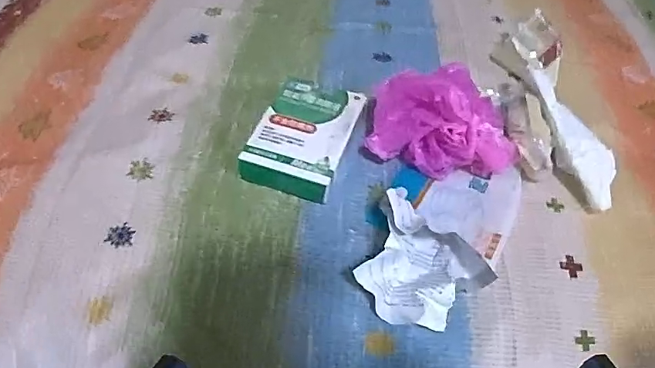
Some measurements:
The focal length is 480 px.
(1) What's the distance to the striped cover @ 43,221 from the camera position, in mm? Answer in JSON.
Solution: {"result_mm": 296}
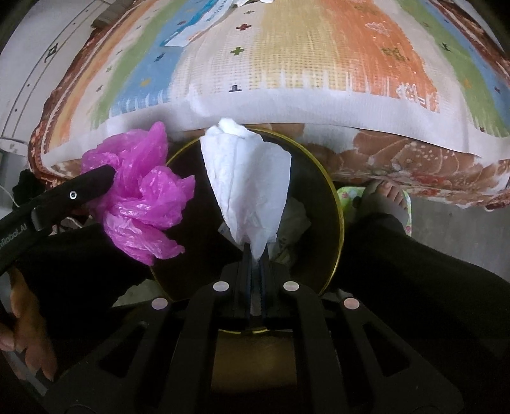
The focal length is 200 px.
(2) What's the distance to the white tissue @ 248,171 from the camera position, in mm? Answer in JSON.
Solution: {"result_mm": 133}
